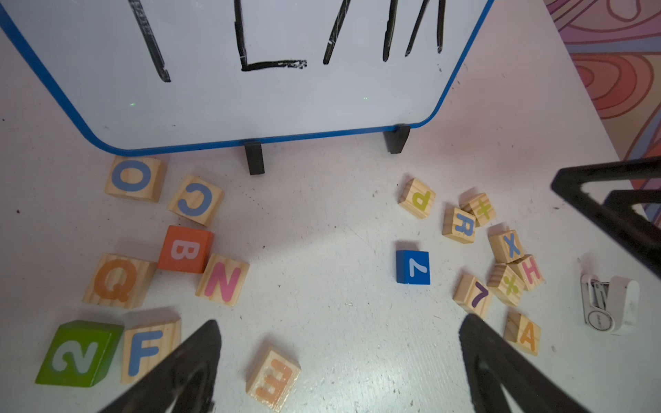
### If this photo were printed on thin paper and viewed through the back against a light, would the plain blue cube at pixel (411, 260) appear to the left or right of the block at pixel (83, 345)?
Left.

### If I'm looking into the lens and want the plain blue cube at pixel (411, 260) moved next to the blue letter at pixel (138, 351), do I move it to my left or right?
Right.

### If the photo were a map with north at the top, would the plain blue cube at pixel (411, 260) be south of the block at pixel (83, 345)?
No.

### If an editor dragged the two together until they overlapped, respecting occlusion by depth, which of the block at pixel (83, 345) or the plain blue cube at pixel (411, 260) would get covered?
The plain blue cube.

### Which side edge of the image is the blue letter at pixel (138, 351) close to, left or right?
Left.

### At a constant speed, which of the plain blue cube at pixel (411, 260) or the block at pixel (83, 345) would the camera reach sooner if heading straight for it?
The block.

